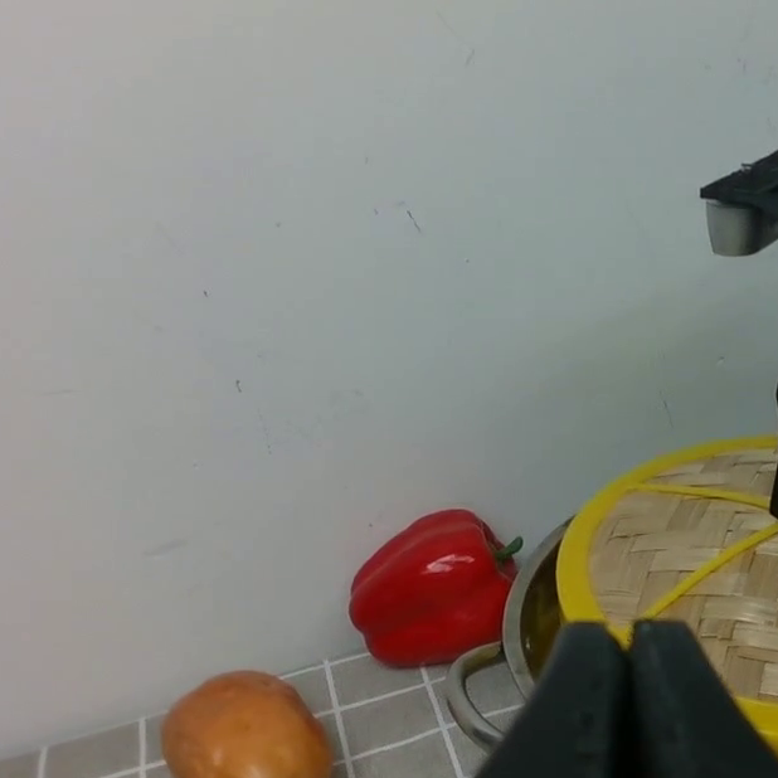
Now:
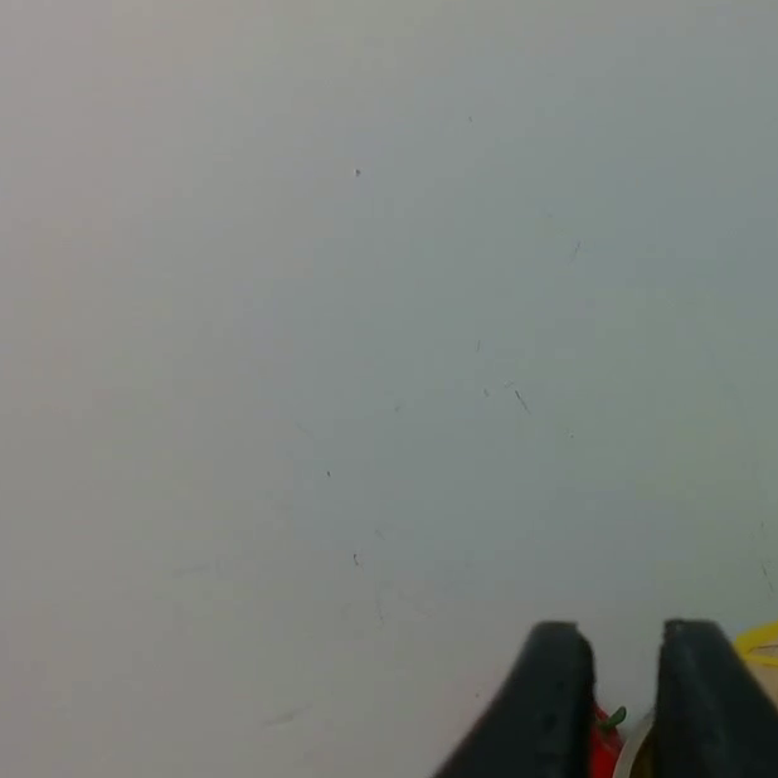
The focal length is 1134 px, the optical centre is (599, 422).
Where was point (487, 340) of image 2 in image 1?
[374, 151]
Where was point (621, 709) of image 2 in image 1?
[517, 539]
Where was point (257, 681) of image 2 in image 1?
[135, 508]
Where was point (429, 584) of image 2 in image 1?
[317, 411]
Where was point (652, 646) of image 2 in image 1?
[549, 476]
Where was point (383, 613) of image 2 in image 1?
[268, 440]
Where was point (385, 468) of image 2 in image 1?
[266, 288]
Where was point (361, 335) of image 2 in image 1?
[235, 141]
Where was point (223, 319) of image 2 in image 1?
[78, 117]
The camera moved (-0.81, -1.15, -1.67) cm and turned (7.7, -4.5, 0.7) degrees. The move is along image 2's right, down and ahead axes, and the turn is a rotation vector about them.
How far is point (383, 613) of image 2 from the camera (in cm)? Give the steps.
In image 1: (268, 440)
Lens distortion: small
Without the rotation = (268, 440) rotated by (-7.7, 4.5, -0.7) degrees = (361, 595)
Shift in x = 361 - 383 = -22 px
Pixels from centre = 361 - 599 = -238 px
Depth = (focal length * move right - pixels from centre * move ahead) / shift = (1134 * (-0.81) - (-238) * (-1.67)) / (-22) = (-918.54 - 397.46) / (-22) = -1316 / (-22) = 59.8 cm
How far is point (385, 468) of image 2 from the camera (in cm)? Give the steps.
In image 1: (266, 288)
Lens distortion: small
Without the rotation = (266, 288) rotated by (-7.7, 4.5, -0.7) degrees = (362, 446)
Shift in x = 362 - 385 = -23 px
Pixels from centre = 362 - 599 = -237 px
Depth = (focal length * move right - pixels from centre * move ahead) / shift = (1134 * (-0.81) - (-237) * (-1.67)) / (-23) = (-918.54 - 395.79) / (-23) = -1314.33 / (-23) = 57.1 cm
